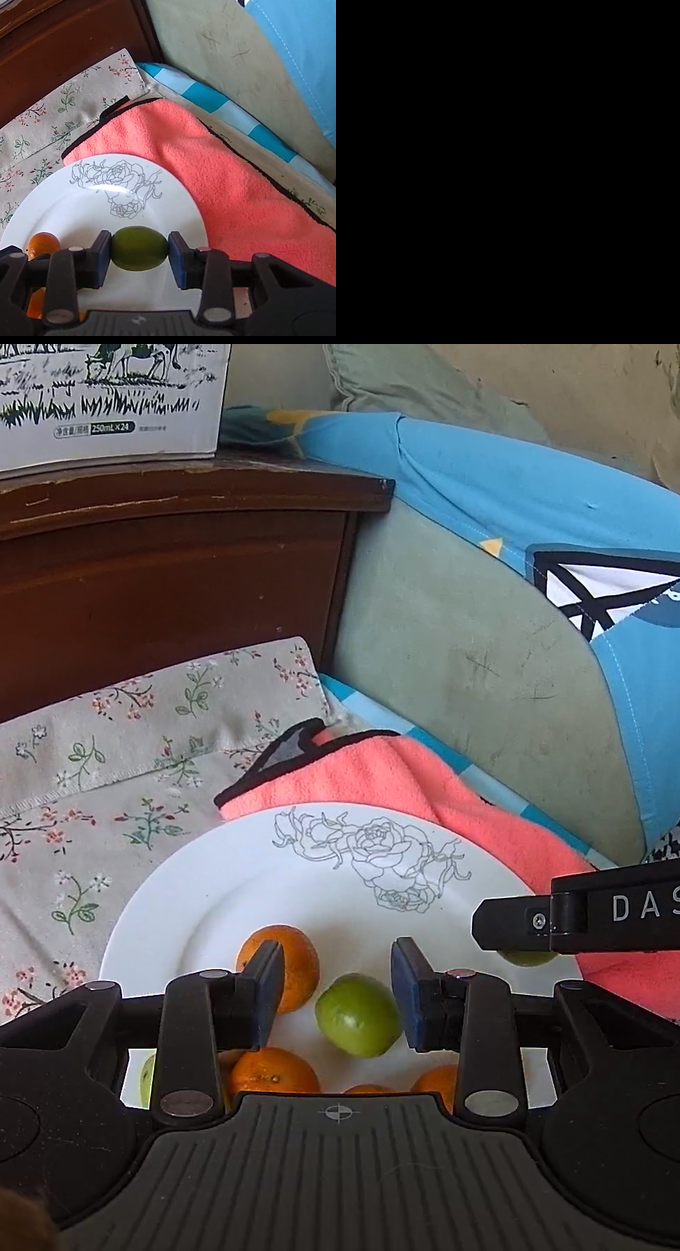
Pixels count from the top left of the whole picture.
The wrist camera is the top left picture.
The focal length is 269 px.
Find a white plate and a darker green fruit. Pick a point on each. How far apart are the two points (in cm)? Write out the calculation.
White plate: pixel (16, 216), depth ≈ 26.1 cm
Darker green fruit: pixel (138, 249), depth ≈ 13.2 cm
Gap across the image ≈ 12.9 cm
Depth gap = 26.1 − 13.2 = 12.9 cm
Total distance = √(gap across the image² + depth gap²) = √(12.9² + 12.9²) = 18.2 cm
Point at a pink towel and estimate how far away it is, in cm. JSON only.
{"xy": [231, 192], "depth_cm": 19.3}
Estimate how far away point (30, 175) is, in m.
0.321
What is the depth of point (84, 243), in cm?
22.5
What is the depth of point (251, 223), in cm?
17.6
